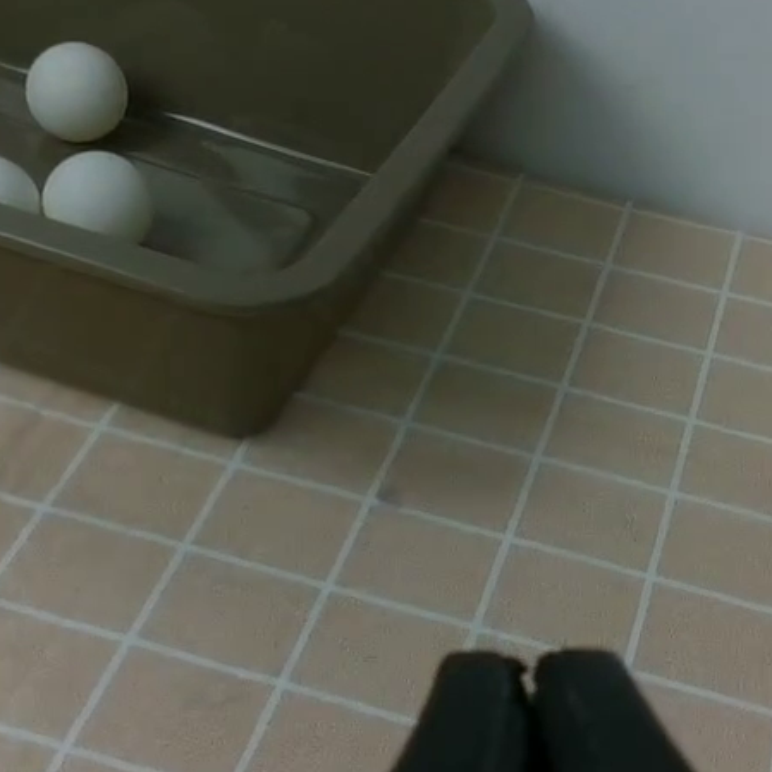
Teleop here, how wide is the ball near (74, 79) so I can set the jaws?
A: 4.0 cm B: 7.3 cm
A
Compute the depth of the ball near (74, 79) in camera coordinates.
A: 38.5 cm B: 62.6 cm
B
